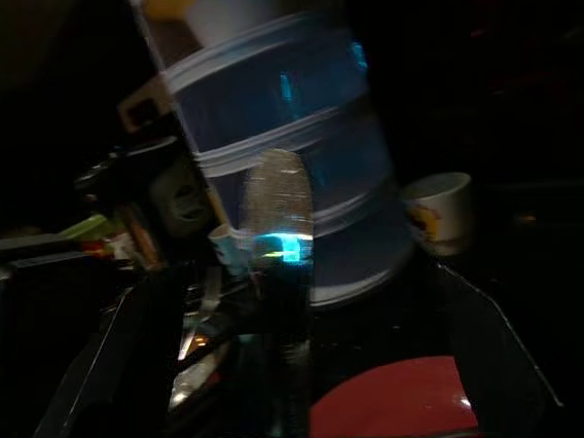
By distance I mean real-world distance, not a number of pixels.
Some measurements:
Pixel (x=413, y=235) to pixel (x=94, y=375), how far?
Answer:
50.6 centimetres
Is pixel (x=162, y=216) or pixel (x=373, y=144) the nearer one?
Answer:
pixel (x=373, y=144)
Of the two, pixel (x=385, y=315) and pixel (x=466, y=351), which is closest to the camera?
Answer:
pixel (x=466, y=351)
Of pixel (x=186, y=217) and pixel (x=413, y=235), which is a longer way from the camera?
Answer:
pixel (x=186, y=217)
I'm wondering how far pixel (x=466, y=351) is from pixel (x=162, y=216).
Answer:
70.2 centimetres
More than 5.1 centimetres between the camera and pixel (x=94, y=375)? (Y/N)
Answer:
Y
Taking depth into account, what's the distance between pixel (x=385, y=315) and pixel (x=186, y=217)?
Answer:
44.5 centimetres
